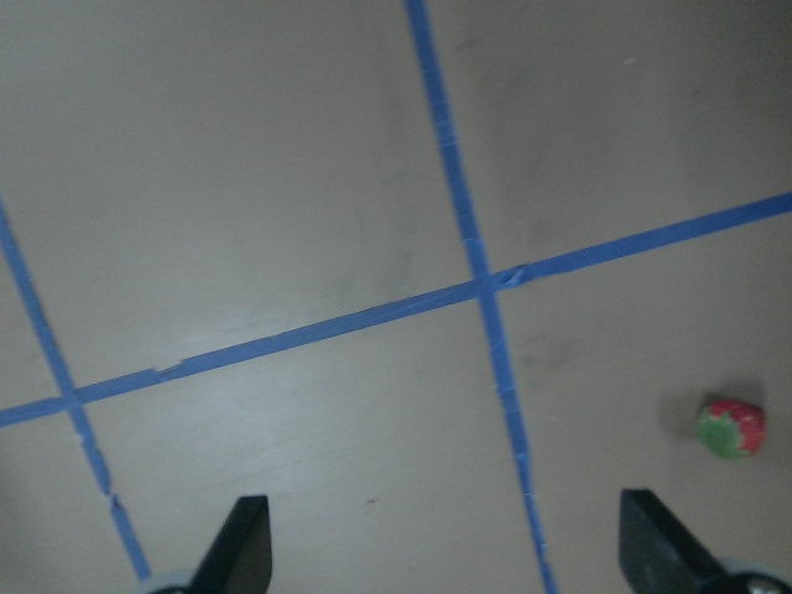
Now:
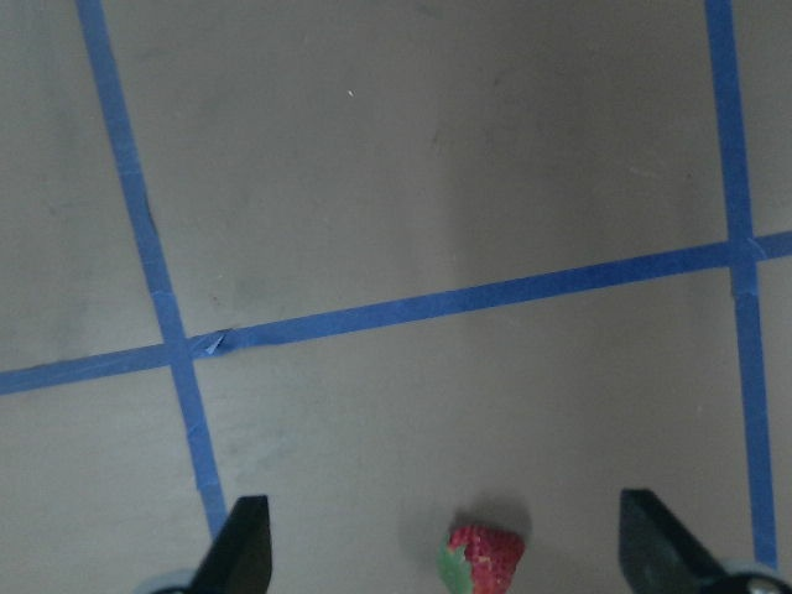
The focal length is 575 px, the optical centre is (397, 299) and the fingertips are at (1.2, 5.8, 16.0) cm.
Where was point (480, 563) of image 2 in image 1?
[745, 421]
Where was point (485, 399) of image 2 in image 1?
[732, 301]
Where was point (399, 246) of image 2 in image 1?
[663, 184]
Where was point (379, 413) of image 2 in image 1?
[646, 320]
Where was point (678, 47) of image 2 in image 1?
out of view
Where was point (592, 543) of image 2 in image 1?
out of view
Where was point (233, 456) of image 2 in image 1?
[527, 365]
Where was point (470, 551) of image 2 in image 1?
[735, 414]
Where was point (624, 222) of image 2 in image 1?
out of view
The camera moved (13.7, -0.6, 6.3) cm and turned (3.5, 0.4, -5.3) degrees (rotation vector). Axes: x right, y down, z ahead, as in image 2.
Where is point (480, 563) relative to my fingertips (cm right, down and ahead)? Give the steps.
In image 1: (745, 421)
Lens distortion: small
Corrected for the turn = (745, 421) rotated by (-3.5, -0.4, 5.3) degrees = (731, 490)
Shift in x = 731 - 480 = 251 px
Pixels from centre = 731 - 397 = 334 px
Depth = (focal length * move right - pixels from centre * move ahead) / shift = (575 * 13.7 - 334 * 6.3) / 251 = (7877.5 - 2104.2) / 251 = 5773.3 / 251 = 23.0 cm
Right of the camera = (x - centre x) * depth / focal length = (480 - 397) * 23.0 / 575 = 3.3 cm
Down from the camera = (y - centre y) * depth / focal length = (563 - 299) * 23.0 / 575 = 10.6 cm
From the fingertips = (right, down, depth) - fingertips = (3.3, 10.6, 23.0) - (1.2, 5.8, 16.0) = (2.1, 4.8, 7.0) cm
Would closing now pinch that exact spot? no
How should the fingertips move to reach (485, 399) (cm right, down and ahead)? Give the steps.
In image 1: (732, 301)
Lens distortion: small
Corrected for the turn = (732, 301) rotated by (-3.5, -0.4, 5.3) degrees = (725, 367)
Shift in x = 725 - 485 = 240 px
Pixels from centre = 725 - 397 = 328 px
Depth = (focal length * move right - pixels from centre * move ahead) / shift = (575 * 13.7 - 328 * 6.3) / 240 = (7877.5 - 2066.4) / 240 = 5811.1 / 240 = 24.2 cm
Right of the camera = (x - centre x) * depth / focal length = (485 - 397) * 24.2 / 575 = 3.7 cm
Down from the camera = (y - centre y) * depth / focal length = (399 - 299) * 24.2 / 575 = 4.2 cm
From the fingertips = (right, down, depth) - fingertips = (3.7, 4.2, 24.2) - (1.2, 5.8, 16.0) = (2.5, -1.6, 8.2) cm
Would closing now pinch that exact spot? no
